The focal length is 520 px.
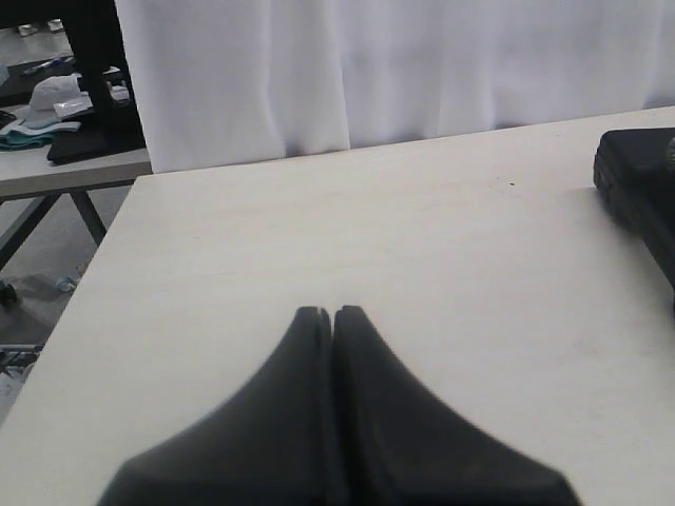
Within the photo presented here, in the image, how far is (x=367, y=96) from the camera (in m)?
0.660

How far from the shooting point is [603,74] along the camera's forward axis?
2.204ft

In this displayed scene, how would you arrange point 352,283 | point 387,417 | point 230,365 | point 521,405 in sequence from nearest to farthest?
point 387,417, point 521,405, point 230,365, point 352,283

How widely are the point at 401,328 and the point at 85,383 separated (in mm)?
232

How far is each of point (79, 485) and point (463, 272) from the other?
31.2cm

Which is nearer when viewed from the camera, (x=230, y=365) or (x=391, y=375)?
(x=391, y=375)

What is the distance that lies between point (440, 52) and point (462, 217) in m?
0.240

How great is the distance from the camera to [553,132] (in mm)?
666

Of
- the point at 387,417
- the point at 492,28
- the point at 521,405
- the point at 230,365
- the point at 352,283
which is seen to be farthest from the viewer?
the point at 492,28

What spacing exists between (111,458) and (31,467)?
50mm

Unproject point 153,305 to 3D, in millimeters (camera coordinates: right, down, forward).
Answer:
(-157, 65, 448)

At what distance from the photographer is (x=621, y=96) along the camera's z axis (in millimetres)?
689

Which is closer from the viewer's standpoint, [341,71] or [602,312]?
[602,312]

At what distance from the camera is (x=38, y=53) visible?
1386 millimetres

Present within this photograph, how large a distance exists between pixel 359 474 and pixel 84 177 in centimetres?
77.2

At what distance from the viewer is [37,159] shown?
2.545 feet

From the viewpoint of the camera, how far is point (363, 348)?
0.307 feet

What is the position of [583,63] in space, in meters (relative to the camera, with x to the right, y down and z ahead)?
(0.313, -0.210, 0.662)

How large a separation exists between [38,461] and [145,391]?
7.2 cm

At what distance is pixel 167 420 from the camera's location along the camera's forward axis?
0.342m

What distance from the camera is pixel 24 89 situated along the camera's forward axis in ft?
3.546

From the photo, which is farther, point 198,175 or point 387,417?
point 198,175

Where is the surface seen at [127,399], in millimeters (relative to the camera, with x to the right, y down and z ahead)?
(-144, 117, 361)
